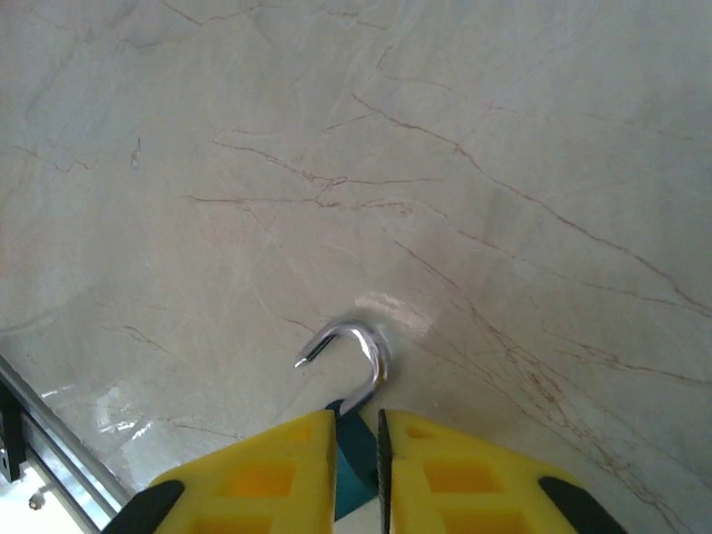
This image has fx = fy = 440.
| the tiny blue padlock at column 355, row 465 ↔ the thin silver shackle at column 376, row 354 distance | 3 cm |
| range to the point at column 476, row 21 | 8 cm |
| range the point at column 191, row 139 to the point at column 503, row 468 | 12 cm |
